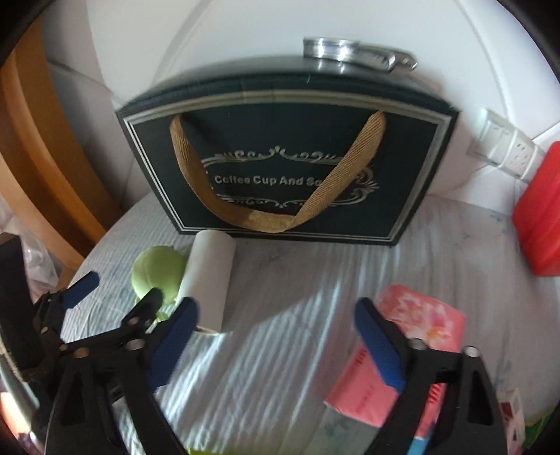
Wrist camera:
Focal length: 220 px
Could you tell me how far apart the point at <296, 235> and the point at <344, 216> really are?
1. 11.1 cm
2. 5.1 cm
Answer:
2. 5.1 cm
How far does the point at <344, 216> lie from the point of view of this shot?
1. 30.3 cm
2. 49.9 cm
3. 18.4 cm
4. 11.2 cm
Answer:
3. 18.4 cm
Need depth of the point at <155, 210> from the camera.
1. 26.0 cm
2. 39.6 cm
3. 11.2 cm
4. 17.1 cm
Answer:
1. 26.0 cm
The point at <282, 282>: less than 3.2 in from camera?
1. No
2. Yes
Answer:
1. No
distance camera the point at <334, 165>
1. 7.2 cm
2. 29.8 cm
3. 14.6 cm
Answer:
3. 14.6 cm
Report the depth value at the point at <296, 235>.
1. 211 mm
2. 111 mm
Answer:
1. 211 mm
